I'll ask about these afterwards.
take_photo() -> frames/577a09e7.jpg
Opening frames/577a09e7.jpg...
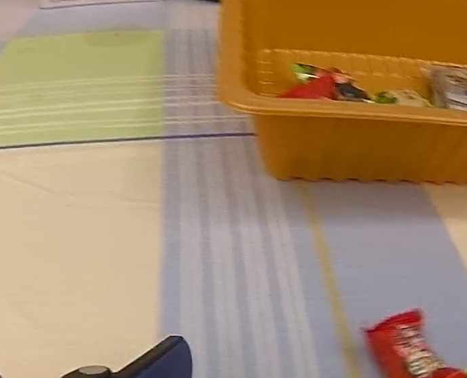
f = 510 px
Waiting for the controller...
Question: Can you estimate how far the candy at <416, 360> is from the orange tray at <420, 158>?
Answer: About 12.2 cm.

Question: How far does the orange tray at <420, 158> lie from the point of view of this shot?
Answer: The orange tray at <420, 158> sits about 25.6 cm away.

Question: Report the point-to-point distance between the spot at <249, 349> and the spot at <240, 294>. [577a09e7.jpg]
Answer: The distance is about 2.8 cm.

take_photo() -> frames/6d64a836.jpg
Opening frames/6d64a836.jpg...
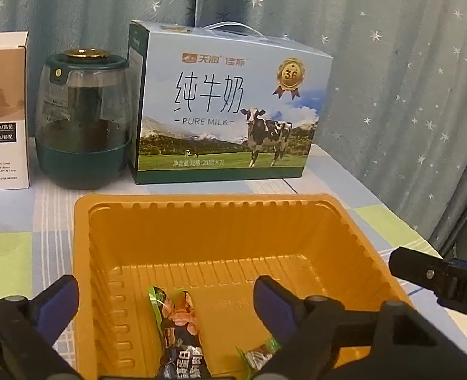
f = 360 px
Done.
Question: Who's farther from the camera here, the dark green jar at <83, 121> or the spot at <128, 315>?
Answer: The dark green jar at <83, 121> sits farther back.

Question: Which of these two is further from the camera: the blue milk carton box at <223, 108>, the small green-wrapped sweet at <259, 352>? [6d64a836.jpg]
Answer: It would be the blue milk carton box.

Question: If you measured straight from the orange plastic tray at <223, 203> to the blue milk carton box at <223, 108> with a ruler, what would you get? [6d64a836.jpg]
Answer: About 17.0 cm apart.

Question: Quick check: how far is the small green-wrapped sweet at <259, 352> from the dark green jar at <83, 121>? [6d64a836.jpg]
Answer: Roughly 29.9 cm.

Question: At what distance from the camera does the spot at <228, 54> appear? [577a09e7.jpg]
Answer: The camera is 25.1 cm from the spot at <228, 54>.

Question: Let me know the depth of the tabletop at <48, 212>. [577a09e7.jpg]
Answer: It's 25.2 cm away.

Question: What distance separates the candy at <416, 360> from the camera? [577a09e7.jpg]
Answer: Maybe 17.0 cm.

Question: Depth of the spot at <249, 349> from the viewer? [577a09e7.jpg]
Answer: Looks like 19.4 cm.

